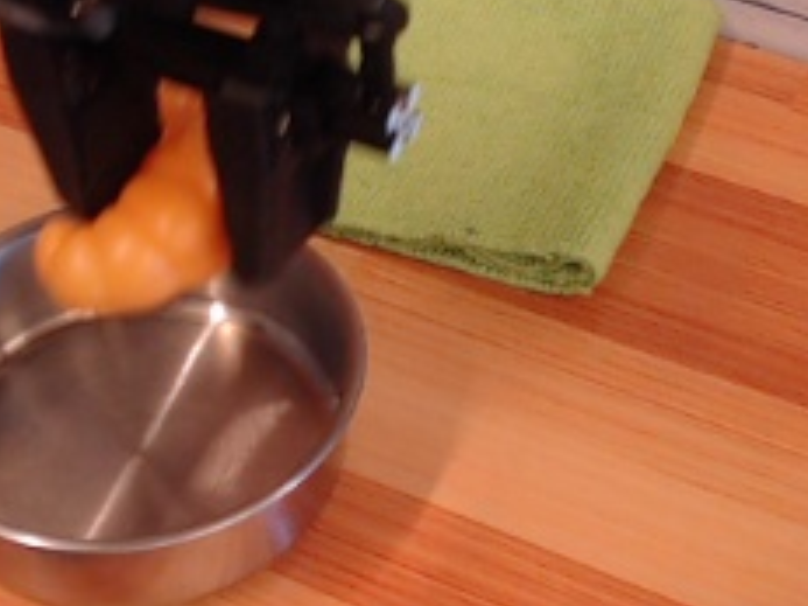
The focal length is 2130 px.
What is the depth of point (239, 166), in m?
0.389
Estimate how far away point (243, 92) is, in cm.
37.7
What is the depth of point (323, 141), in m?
0.409
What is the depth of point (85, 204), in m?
0.428
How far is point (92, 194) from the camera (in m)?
0.429
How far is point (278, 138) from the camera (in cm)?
38.1
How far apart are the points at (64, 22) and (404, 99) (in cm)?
7.0
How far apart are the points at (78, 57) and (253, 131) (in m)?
0.049
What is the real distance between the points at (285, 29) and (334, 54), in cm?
1.1
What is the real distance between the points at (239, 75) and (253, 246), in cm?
3.9
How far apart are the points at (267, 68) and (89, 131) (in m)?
0.057
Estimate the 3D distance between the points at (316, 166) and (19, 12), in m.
0.064
